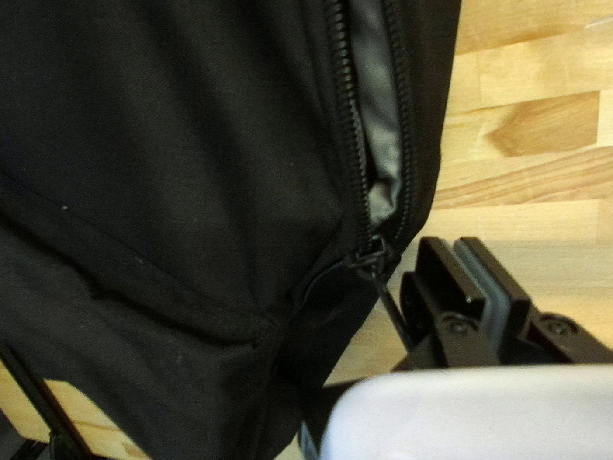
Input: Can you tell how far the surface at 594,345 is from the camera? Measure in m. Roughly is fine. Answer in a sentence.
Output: The surface at 594,345 sits 0.11m from the camera.
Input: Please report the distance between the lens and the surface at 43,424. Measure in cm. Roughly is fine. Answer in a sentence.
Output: The surface at 43,424 is at a depth of 68cm.
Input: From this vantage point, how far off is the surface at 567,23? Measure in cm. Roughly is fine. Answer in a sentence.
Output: The camera is separated from the surface at 567,23 by 22cm.
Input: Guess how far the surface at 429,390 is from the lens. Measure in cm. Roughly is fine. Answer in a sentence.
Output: The z-distance from the camera to the surface at 429,390 is 8cm.
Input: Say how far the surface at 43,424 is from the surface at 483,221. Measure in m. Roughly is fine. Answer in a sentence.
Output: The 3D distance between the surface at 43,424 and the surface at 483,221 comes to 0.72m.
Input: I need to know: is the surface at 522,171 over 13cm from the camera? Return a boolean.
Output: true
